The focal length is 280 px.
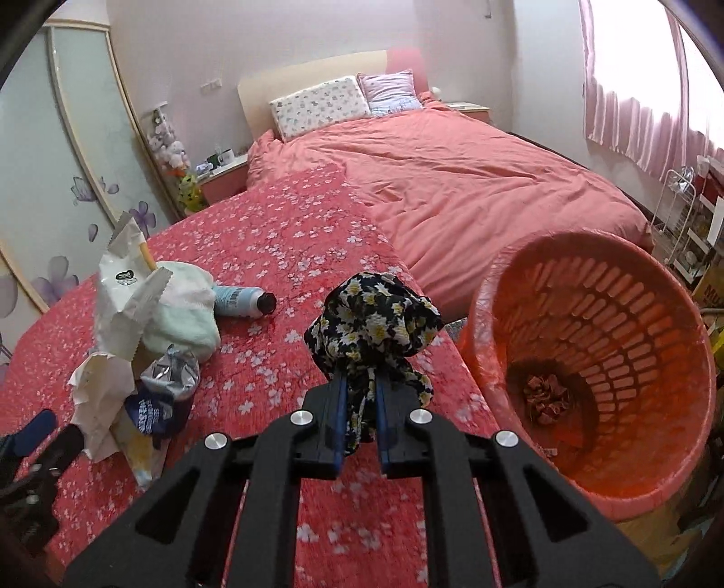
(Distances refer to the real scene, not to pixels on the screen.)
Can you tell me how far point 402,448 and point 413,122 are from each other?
184.7cm

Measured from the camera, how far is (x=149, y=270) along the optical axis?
169 mm

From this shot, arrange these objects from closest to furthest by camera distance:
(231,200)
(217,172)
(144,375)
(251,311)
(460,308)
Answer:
(144,375) → (251,311) → (231,200) → (460,308) → (217,172)

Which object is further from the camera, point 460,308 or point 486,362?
point 460,308

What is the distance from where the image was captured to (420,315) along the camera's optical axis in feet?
0.37

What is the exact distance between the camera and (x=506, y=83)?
1.98 metres

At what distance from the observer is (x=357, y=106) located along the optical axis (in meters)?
1.68

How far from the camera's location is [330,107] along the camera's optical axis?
1639 millimetres

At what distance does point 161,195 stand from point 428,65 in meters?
2.53

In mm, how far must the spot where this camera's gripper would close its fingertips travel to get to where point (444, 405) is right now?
51

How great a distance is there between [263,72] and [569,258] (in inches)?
90.10

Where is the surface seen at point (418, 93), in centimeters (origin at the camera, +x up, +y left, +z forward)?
(166.5, -45.9, 182.5)

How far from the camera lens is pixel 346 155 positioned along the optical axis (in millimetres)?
1220

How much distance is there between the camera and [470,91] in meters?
2.01

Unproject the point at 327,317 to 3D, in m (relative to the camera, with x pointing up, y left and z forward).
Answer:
(-0.009, 0.015, 0.121)

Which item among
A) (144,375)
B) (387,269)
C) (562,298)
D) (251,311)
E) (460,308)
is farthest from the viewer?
(460,308)

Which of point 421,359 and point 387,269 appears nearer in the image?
point 421,359

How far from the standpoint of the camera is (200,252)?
0.31 m

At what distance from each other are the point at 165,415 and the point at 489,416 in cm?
18.0

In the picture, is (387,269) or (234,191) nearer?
(387,269)

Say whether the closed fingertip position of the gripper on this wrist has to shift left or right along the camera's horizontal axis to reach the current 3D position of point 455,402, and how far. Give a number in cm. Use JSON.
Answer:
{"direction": "right", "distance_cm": 5.0}

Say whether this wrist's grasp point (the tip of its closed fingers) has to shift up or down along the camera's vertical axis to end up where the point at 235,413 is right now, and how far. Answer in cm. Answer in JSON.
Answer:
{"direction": "down", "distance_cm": 4.0}

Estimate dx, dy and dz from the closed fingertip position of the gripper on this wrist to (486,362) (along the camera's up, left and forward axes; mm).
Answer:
(-5, -77, 30)

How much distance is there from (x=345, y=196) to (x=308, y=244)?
9.9cm

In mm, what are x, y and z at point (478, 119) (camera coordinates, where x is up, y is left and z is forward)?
(1494, -984, 1877)

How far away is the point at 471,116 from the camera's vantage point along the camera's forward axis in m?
1.85

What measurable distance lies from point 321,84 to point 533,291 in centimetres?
206.5
